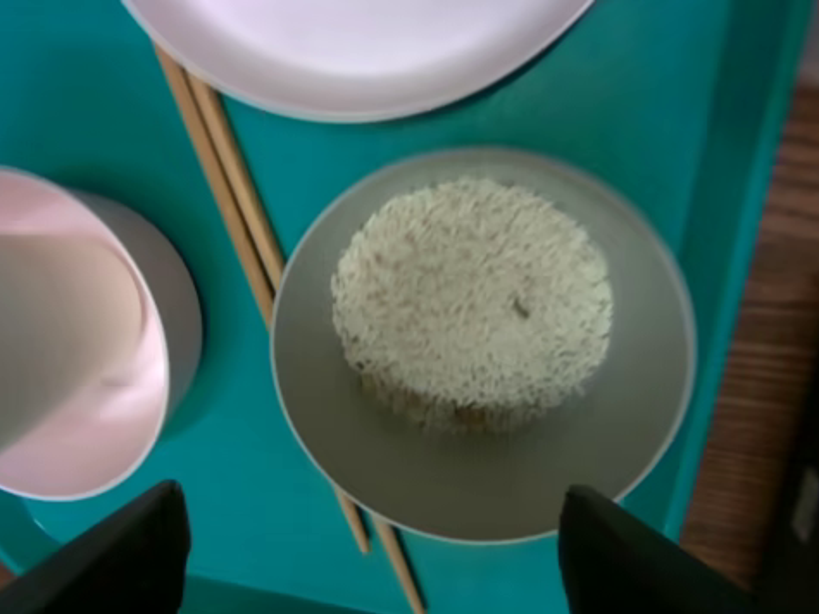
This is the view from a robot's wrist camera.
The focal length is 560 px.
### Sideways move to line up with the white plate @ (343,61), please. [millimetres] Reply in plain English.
Best guess: 10 mm left.

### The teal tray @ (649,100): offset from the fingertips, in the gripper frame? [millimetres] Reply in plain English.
Move 89 mm right, 58 mm up and 119 mm forward.

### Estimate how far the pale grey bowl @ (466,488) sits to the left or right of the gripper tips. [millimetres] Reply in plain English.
From here, 33 mm right.

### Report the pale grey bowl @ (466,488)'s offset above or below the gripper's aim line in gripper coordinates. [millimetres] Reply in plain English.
Go 68 mm down.

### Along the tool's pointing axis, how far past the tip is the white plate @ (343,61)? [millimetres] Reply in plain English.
About 133 mm along the axis.

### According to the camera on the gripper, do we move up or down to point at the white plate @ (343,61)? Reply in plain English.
Up from the camera's view.

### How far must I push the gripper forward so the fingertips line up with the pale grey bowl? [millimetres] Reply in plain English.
80 mm along the approach axis.

